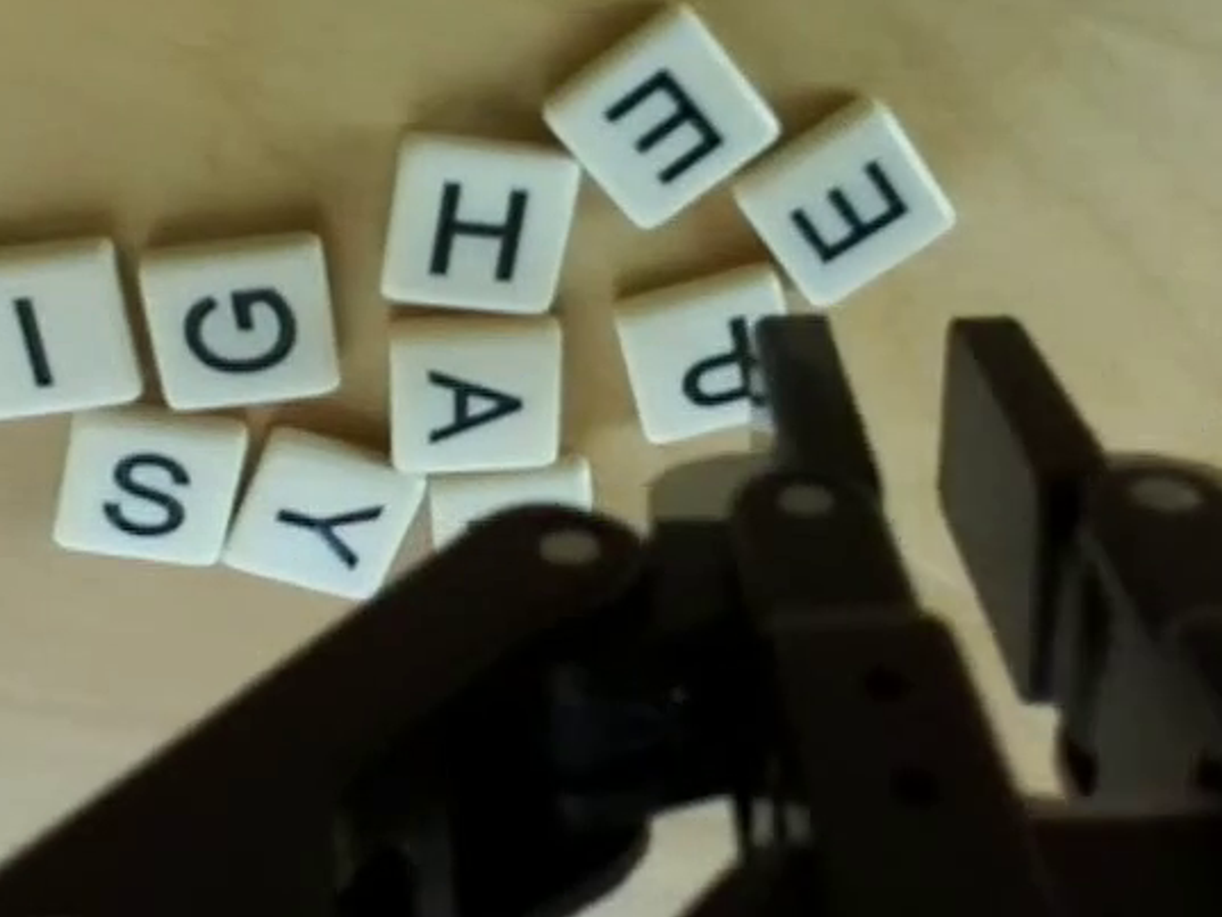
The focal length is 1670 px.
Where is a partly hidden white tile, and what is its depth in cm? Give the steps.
Location: (333, 506)
Endpoints: (247, 491), (402, 543)
Span in pixels = sqrt((402 - 247)**2 + (543 - 491)**2) = 163 px
Physical span ~ 1.9 cm
Distance = focal length * physical span / span in pixels = 1670 * 1.9 / 163 = 19.5 cm
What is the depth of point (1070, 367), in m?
0.202
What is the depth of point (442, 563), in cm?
11.9
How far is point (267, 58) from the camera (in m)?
0.168
